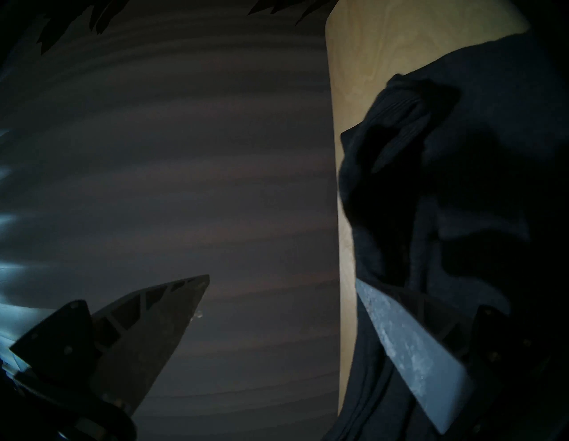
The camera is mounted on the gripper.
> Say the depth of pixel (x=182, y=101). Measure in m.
0.686 meters
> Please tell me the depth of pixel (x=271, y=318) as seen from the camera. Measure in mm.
873 millimeters
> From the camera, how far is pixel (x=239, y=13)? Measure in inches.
26.4 inches
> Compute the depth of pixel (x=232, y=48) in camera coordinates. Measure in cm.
68.8 centimeters
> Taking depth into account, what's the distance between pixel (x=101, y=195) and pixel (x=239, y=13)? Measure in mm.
826 millimeters
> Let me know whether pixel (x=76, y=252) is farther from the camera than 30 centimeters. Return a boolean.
true
